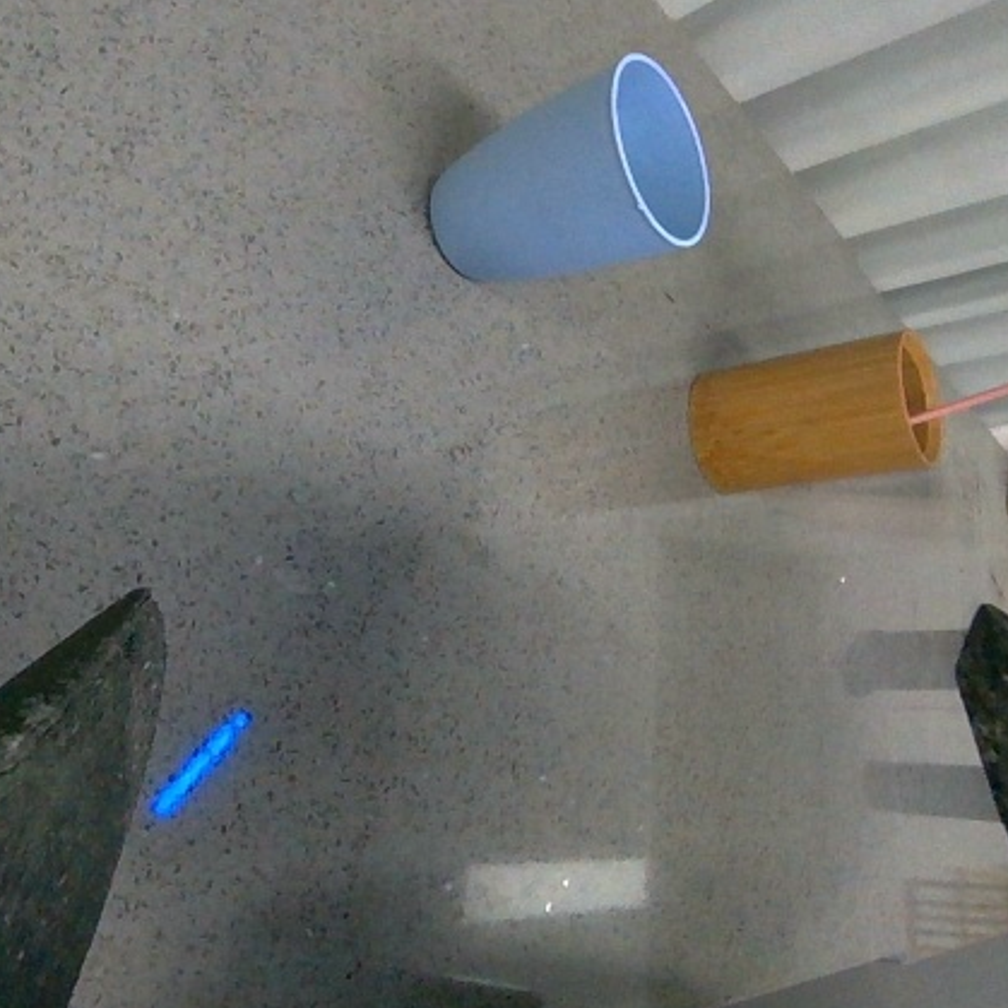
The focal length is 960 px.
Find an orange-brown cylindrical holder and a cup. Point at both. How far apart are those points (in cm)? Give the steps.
Orange-brown cylindrical holder: pixel (819, 414), depth ≈ 53.8 cm
Cup: pixel (595, 184), depth ≈ 35.9 cm
Offset across the image ≈ 16.9 cm
Depth offset = 53.8 - 35.9 = 17.9 cm
Distance = √(offset across the image² + depth offset²) = √(16.9² + 17.9²) = 24.6 cm
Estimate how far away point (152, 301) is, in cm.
30.4
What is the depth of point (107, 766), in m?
0.086
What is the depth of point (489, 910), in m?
0.378
